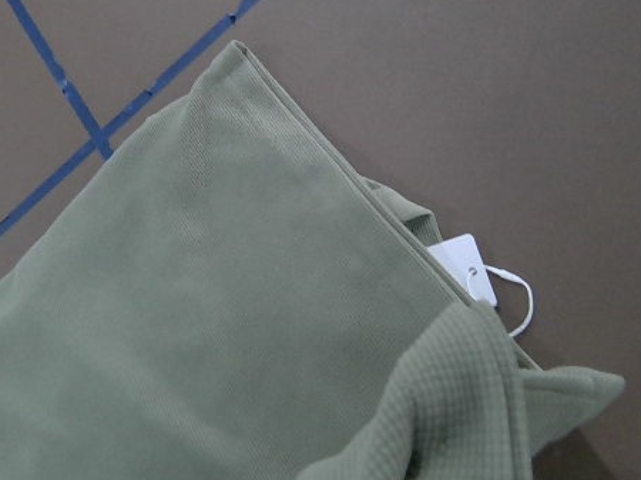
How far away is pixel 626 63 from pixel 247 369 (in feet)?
0.87

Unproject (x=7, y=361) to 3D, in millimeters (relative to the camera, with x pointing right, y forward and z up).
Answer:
(-209, 437, -81)

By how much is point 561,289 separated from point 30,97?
1.307 ft

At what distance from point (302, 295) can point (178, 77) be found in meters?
0.18

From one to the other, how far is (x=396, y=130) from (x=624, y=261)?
13.9cm

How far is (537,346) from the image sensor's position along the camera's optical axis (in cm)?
33.4

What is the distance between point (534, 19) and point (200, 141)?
0.21m

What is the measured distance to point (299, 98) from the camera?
0.41 m

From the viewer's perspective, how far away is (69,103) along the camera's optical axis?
0.48m

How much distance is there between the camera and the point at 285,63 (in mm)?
419

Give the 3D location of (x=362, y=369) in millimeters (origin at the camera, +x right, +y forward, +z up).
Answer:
(22, 359, -70)

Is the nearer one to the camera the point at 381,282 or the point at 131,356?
the point at 381,282

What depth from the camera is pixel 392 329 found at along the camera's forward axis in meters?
0.36

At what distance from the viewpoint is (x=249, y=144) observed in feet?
1.34

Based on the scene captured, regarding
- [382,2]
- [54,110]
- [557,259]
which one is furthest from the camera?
[54,110]

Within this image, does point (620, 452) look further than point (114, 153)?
No

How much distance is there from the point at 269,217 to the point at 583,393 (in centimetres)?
19.5

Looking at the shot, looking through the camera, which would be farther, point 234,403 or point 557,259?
point 234,403

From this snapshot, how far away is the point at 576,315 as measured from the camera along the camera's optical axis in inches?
13.03

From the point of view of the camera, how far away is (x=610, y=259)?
13.02 inches

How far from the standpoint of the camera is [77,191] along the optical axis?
17.90 inches

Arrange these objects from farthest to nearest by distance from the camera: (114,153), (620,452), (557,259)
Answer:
(114,153), (557,259), (620,452)

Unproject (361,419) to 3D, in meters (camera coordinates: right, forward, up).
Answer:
(0.021, 0.354, -0.095)
